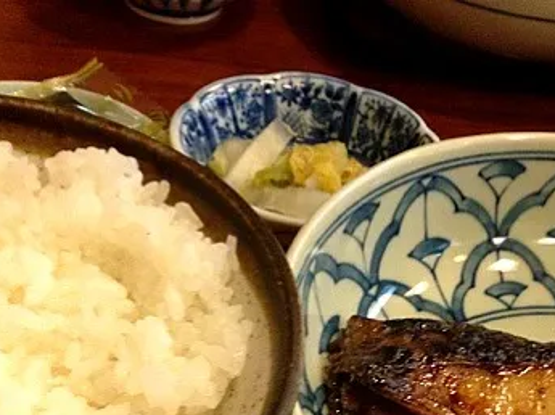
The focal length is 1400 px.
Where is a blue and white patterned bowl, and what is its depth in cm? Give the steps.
Position in the image: (303, 115)
Edge pixels: (174, 115), (435, 134)
Apparent span = √((435 - 174)² + (134 - 115)²) = 262 px
Physical span ≈ 8.9 cm
Distance from the camera = focal length · physical span / apparent span = 1400 · 8.9 / 262 = 47.6 cm
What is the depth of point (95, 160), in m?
0.333
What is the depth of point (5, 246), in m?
0.332
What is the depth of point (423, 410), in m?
0.368
